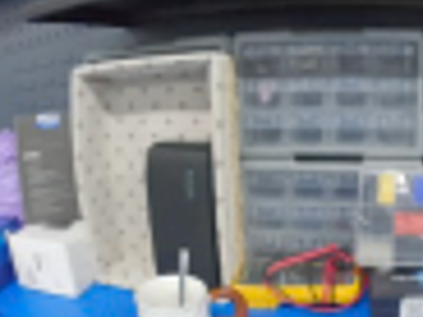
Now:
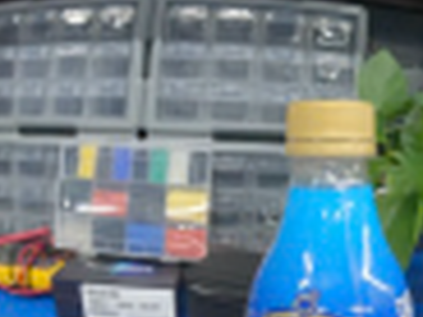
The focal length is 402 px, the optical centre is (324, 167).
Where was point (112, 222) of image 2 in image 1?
[412, 240]
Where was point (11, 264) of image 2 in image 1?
[310, 284]
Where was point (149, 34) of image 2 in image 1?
out of view
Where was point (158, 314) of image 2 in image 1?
out of view
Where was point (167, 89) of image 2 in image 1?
out of view
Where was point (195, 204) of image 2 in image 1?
out of view
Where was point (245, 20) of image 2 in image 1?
out of view
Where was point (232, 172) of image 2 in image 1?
out of view
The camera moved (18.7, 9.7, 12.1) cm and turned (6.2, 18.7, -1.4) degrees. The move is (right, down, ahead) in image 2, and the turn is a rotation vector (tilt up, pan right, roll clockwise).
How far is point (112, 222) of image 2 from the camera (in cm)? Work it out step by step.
Match in image 1: (412, 240)
Lens distortion: too large to triangulate
Depth by eye ~ 41.5 cm
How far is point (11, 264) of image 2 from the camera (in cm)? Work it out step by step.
Match in image 1: (310, 284)
Lens distortion: too large to triangulate
Depth by eye ~ 36.5 cm
